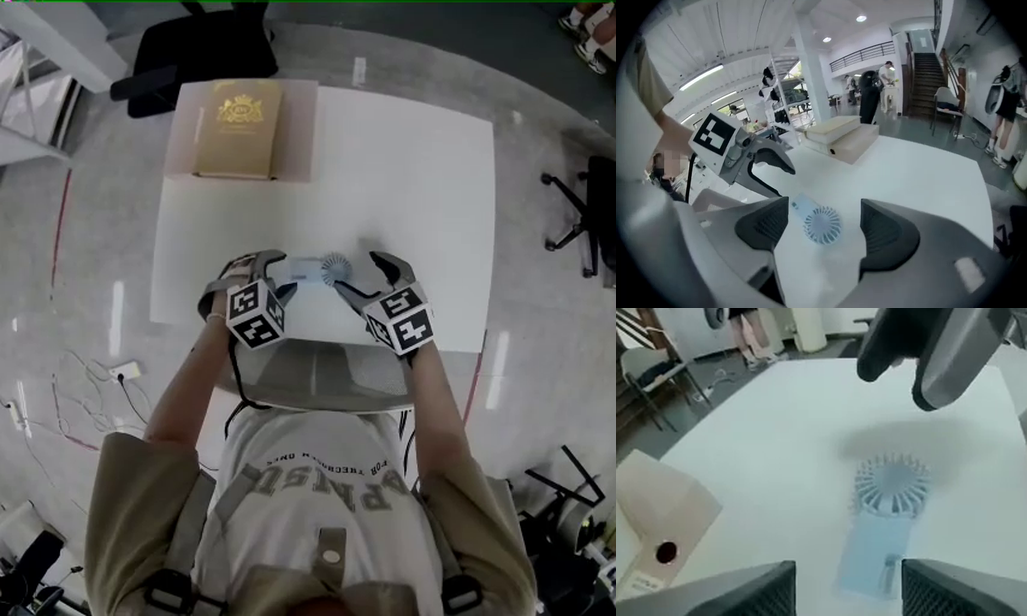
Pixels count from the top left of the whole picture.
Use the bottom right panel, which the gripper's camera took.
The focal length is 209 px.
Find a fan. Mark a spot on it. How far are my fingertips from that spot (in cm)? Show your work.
Where the fingertips would meet: pixel (860, 555), depth: about 11.0 cm
Fan: pixel (880, 520), depth: about 18.7 cm
Ahead = object depth - fingertip depth = 18.7 - 11.0 = 7.7 cm
Right of the fingertips: about 2.3 cm
Down from the fingertips: about 0.3 cm
Straight-line distance = sqrt(ahead^2 + right^2 + down^2) = sqrt(7.7^2 + 2.3^2 + 0.3^2) = 8.0 cm
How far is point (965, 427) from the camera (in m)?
0.262
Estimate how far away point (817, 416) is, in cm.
34.3
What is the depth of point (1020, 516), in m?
0.164
